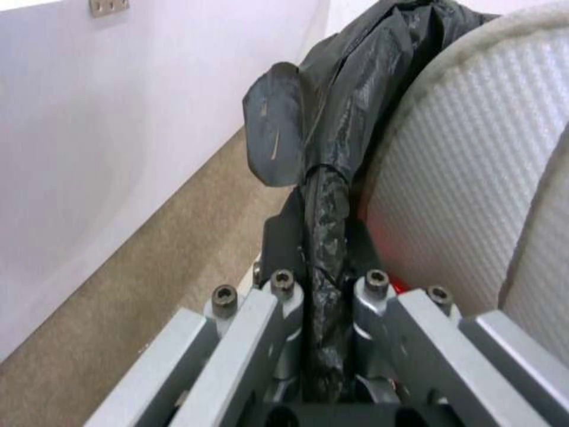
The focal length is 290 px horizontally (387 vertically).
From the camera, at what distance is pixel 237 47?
0.608 meters

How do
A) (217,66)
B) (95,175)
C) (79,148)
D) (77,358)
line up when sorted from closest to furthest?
(79,148), (95,175), (77,358), (217,66)

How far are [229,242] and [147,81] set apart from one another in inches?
14.38

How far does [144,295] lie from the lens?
57.6cm

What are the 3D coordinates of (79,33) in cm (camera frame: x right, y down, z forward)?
(-22.3, -14.4, 31.2)

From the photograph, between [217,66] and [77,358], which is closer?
[77,358]

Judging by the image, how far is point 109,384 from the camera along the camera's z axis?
1.584 ft

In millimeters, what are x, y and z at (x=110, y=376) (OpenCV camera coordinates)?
(-298, 211, 489)

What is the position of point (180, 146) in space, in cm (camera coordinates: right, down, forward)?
(-22.1, -10.3, 61.1)

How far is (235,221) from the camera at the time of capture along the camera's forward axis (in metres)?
0.761

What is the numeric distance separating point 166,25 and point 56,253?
29.9 centimetres

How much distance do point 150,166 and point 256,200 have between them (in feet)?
1.092

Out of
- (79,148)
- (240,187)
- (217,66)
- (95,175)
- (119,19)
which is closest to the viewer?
(119,19)

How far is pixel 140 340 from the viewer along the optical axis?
21.09 inches

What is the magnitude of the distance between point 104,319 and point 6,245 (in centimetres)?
20.8

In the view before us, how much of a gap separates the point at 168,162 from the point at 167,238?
134 mm

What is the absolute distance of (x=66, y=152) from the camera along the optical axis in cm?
36.5

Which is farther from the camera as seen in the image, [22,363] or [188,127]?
[188,127]

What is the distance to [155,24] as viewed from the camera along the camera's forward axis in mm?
390

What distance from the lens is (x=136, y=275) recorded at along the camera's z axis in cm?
58.5

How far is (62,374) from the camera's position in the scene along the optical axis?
460 millimetres

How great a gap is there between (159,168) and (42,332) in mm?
280
